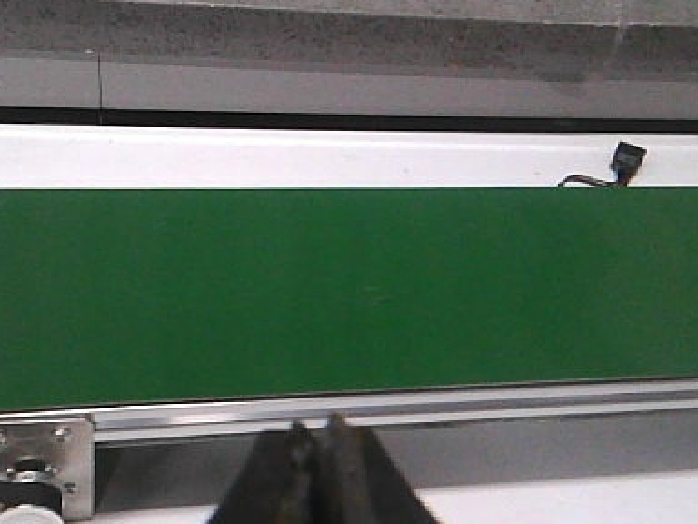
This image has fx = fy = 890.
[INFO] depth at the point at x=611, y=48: 67.3 cm
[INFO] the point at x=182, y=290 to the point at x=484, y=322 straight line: 14.4 cm
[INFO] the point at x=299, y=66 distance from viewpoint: 63.6 cm
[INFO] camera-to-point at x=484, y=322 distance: 42.7 cm
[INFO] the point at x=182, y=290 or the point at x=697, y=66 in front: the point at x=182, y=290
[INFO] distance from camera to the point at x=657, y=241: 49.7 cm
